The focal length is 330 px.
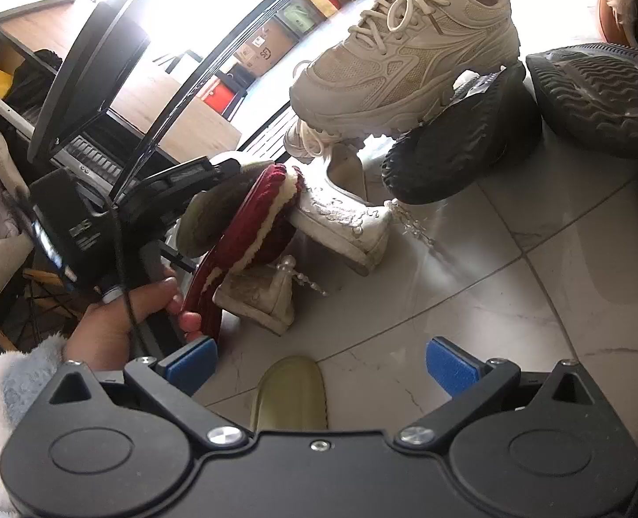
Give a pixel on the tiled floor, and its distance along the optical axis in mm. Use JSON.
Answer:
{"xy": [518, 291], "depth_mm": 197}

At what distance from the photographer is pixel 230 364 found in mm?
403

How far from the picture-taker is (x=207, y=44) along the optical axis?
8.229 ft

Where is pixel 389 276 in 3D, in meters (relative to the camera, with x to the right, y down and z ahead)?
(0.064, 0.016, 0.294)

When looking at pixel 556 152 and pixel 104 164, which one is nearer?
pixel 556 152

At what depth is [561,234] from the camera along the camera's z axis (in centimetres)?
19.0

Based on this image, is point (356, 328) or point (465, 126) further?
point (356, 328)

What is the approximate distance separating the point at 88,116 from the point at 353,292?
0.759 m

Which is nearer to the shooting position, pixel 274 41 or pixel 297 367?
pixel 297 367

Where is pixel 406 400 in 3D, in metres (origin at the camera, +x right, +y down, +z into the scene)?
(0.063, 0.103, 0.216)

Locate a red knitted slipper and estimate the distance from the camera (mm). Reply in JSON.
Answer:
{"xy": [254, 225], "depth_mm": 254}

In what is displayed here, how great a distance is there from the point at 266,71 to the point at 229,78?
13.08 inches

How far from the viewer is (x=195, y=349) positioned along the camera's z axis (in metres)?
0.113

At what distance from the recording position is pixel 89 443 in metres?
0.044

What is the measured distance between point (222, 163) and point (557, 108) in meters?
0.240

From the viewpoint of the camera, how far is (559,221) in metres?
0.195

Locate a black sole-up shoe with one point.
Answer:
(602, 97)

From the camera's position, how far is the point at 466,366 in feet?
0.311

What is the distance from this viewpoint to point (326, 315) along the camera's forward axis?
1.071 ft

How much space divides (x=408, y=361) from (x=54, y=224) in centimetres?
26.4
